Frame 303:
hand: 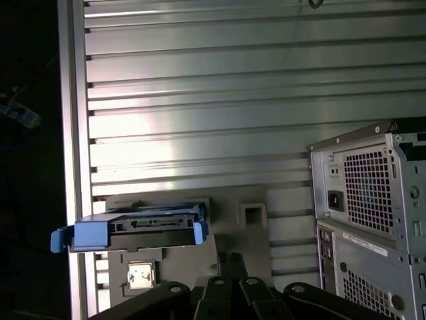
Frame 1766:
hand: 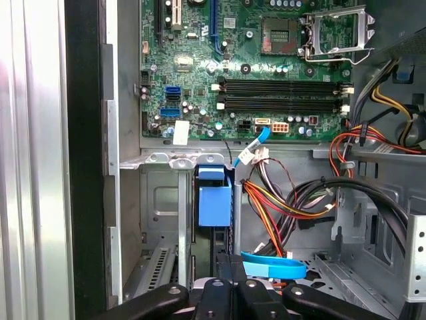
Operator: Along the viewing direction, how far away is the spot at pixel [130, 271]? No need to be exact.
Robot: About 25 centimetres.
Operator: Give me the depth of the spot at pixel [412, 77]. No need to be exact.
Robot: About 32 centimetres.
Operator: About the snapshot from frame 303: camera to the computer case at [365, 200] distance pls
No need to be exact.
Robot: About 26 centimetres.
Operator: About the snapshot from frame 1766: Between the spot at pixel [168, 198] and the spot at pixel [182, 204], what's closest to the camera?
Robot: The spot at pixel [182, 204].
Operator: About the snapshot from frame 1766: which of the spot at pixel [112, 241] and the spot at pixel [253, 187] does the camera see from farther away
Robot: The spot at pixel [253, 187].
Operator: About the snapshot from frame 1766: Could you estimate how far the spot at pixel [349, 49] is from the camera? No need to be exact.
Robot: About 28 centimetres.
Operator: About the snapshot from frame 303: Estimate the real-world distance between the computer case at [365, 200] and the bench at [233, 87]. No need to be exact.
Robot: About 22 centimetres.
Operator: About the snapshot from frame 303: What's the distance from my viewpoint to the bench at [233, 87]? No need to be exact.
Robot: About 37 centimetres.
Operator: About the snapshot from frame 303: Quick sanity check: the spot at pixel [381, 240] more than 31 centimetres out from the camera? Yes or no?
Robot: No.
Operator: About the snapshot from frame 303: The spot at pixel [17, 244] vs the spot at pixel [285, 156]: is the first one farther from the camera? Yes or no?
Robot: Yes.
